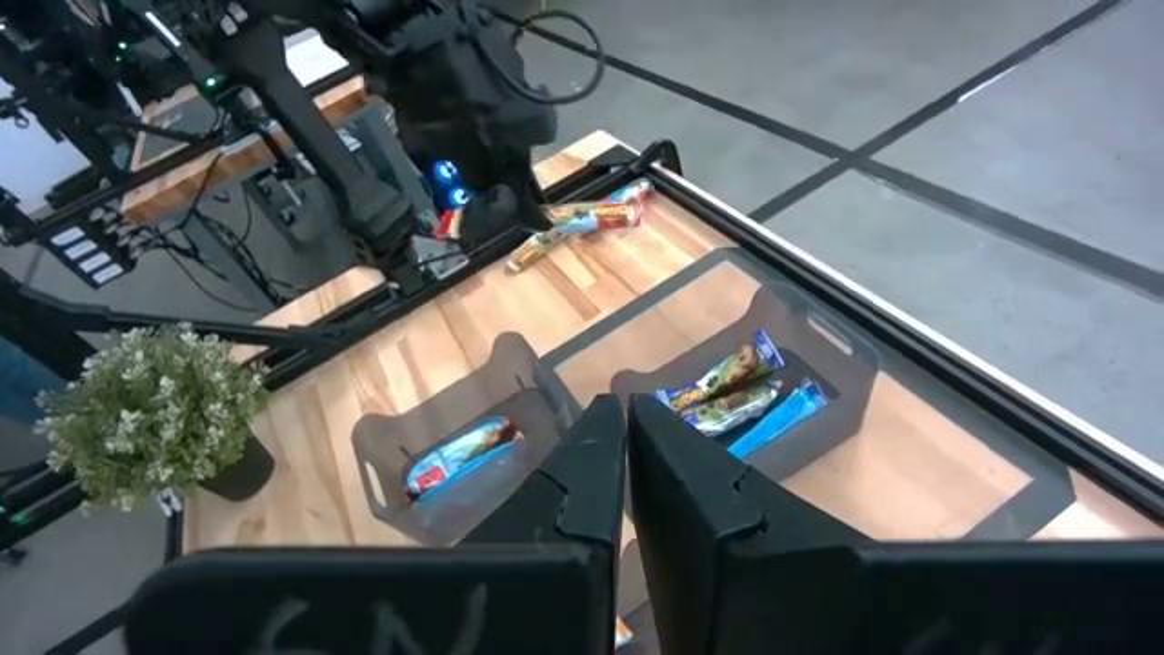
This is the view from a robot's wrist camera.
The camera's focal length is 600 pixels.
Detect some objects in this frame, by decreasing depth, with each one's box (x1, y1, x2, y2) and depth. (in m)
blue snack bar: [606, 178, 653, 204], 0.835 m
snack bar wrapper: [549, 202, 646, 235], 0.806 m
snack bar wrapper: [404, 417, 524, 502], 0.592 m
snack bar wrapper: [655, 329, 784, 411], 0.571 m
potted plant: [38, 324, 275, 509], 0.539 m
snack bar wrapper: [680, 380, 782, 437], 0.535 m
snack bar wrapper: [728, 378, 829, 458], 0.524 m

